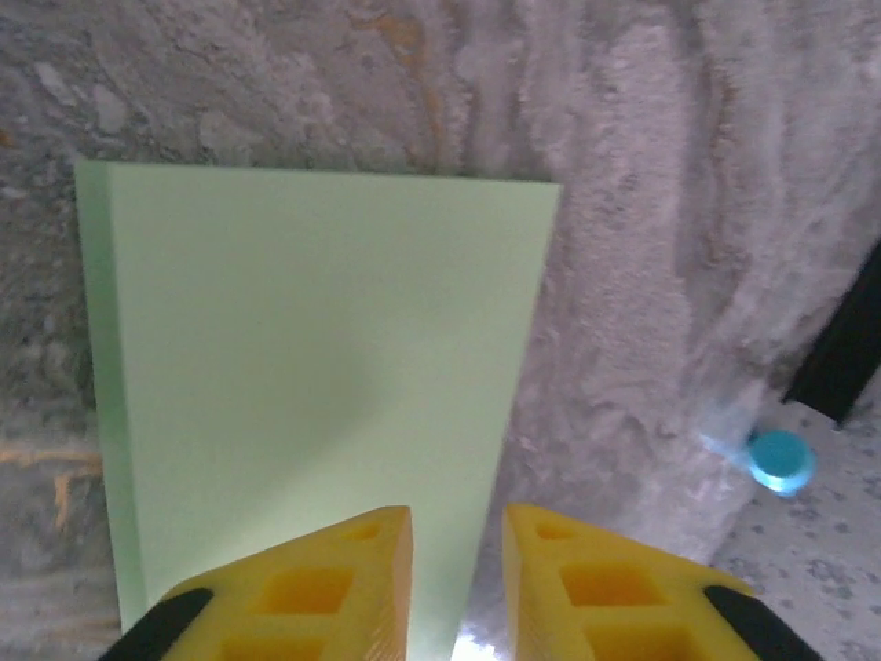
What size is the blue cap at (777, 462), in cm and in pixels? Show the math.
Actual span ≈ 4.7 cm
Edges: (758, 482), (801, 439)
Apparent span = sqrt((801 - 758)^2 + (482 - 439)^2) = 61 px
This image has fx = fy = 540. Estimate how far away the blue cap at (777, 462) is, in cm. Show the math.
Depth = focal length * actual span / apparent span = 540 * 4.7 / 61 = 41.6 cm
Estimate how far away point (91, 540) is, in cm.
9.5
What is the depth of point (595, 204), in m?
0.14
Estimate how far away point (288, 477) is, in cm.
11.4
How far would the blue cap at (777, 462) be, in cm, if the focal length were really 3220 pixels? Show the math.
Depth = focal length * actual span / apparent span = 3220 * 4.7 / 61 = 248.1 cm
